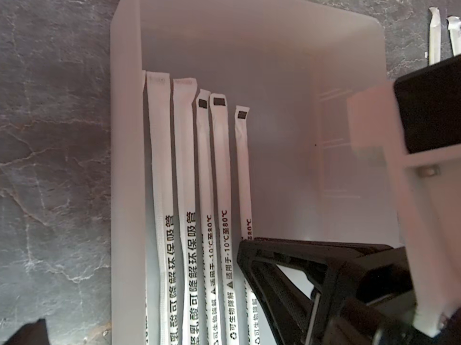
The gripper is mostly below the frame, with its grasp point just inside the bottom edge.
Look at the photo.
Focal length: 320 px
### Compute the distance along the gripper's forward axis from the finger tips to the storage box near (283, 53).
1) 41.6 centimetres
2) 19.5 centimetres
2

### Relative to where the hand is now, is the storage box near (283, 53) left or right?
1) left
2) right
2

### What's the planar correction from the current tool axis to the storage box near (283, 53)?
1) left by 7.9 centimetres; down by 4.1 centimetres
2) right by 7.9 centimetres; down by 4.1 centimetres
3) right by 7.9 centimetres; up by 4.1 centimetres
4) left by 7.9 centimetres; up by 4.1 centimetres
3

